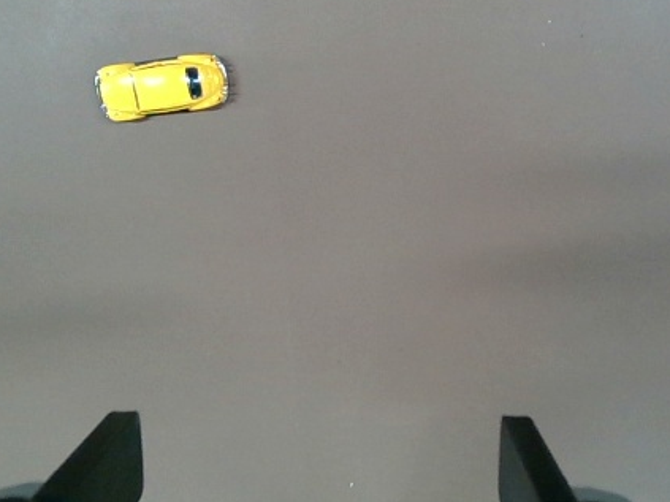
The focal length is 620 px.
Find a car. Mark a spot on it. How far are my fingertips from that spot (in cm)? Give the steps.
Where the fingertips would meet: at (326, 429), depth ≈ 16.4 cm
Car: at (192, 81), depth ≈ 49.7 cm
Forward = object depth − fingertip depth = 49.7 − 16.4 = 33.3 cm
Right of the fingertips ≈ -13.1 cm
Down from the fingertips ≈ -16.2 cm
Straight-line distance = √(forward² + right² + down²) = √(33.3² + (-13.1)² + (-16.2)²) = 39.3 cm
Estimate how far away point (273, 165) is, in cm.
54.6
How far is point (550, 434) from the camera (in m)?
0.61
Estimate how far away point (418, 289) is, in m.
0.57
